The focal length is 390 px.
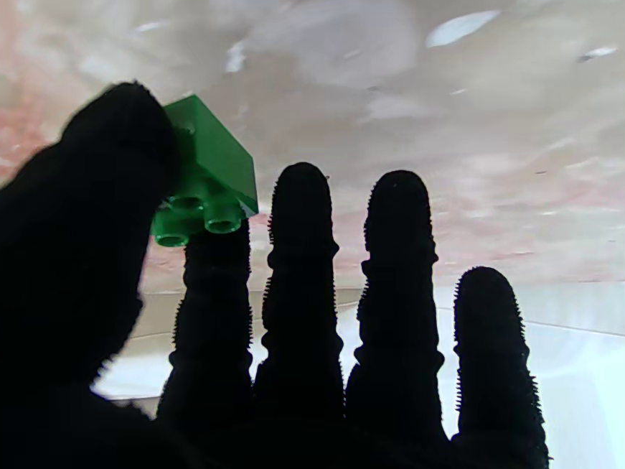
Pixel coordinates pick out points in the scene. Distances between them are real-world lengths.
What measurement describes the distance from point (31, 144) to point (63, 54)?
2.95 inches

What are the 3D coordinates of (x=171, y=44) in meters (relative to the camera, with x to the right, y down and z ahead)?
(-0.046, -0.062, 0.125)

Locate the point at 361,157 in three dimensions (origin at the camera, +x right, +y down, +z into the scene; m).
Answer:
(0.023, -0.037, 0.192)

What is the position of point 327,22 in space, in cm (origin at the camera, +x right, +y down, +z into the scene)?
(0.4, -6.3, 11.8)

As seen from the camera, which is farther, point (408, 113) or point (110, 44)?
point (408, 113)

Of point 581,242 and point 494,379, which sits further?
point 581,242

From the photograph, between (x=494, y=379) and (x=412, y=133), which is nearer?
(x=494, y=379)

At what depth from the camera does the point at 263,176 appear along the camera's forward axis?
21.0 cm

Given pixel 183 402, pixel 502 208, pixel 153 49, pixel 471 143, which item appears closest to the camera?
pixel 183 402

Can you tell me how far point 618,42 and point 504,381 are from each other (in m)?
0.109

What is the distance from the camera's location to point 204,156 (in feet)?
0.297

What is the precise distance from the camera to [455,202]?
24.1 centimetres

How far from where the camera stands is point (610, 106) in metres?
0.156

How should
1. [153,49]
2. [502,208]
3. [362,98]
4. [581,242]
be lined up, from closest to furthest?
[153,49] → [362,98] → [502,208] → [581,242]

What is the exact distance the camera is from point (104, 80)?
0.461 feet

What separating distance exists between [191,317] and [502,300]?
97 mm

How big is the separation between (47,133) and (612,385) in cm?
49.6

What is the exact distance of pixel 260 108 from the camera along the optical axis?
0.514 ft

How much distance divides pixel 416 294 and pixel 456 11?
0.082 meters

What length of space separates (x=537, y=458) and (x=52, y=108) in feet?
0.675

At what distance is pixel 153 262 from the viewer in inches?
15.23

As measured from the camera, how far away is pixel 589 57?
0.132 meters

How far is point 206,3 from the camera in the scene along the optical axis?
11.1 cm
